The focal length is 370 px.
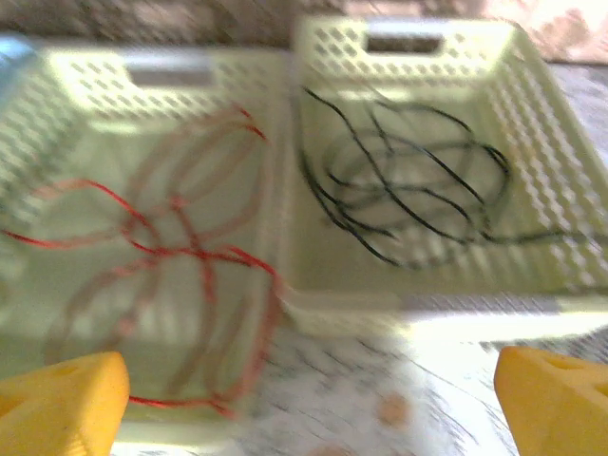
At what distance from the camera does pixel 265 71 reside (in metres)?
0.336

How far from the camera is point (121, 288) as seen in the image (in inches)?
10.89

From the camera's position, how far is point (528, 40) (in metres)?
0.326

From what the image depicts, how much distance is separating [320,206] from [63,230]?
216mm

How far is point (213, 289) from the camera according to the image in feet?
0.907

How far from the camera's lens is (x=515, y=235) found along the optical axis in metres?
0.305

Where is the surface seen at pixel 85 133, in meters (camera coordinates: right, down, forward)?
(-0.217, -0.093, 0.361)

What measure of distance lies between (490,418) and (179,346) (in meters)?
0.208

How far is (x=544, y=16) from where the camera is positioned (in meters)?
0.423

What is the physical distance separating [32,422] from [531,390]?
98 mm

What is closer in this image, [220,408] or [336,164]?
[220,408]

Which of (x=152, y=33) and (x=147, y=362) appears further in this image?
(x=152, y=33)

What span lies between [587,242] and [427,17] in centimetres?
24.7

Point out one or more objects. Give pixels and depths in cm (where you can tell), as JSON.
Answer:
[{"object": "red cables", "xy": [190, 253]}, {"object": "pale yellow basket", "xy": [57, 95], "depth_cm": 32.4}, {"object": "black cables", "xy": [408, 190]}]

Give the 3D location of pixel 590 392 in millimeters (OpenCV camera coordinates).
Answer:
(52, 30, 67)

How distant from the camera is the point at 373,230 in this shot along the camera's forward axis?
30.6cm

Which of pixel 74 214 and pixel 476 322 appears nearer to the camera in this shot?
pixel 476 322

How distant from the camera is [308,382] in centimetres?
24.3
